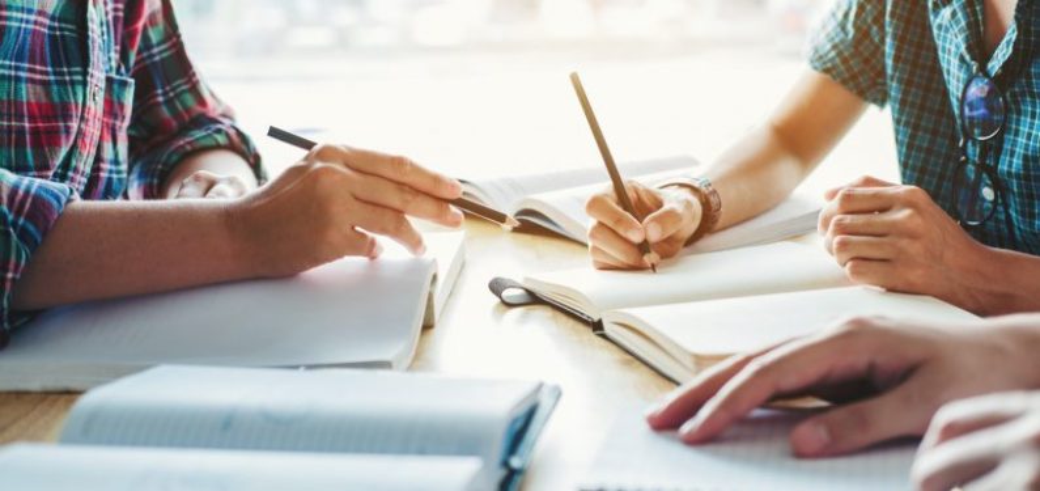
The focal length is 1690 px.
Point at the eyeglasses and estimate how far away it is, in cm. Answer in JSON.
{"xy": [983, 135], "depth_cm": 118.4}
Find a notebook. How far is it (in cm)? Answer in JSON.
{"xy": [716, 301], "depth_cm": 97.2}
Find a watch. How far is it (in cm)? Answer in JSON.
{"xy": [704, 200], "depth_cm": 119.1}
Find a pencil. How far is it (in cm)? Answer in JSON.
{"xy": [455, 202], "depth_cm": 107.1}
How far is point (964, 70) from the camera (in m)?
1.200
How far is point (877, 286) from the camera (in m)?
1.010
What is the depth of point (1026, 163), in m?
1.151
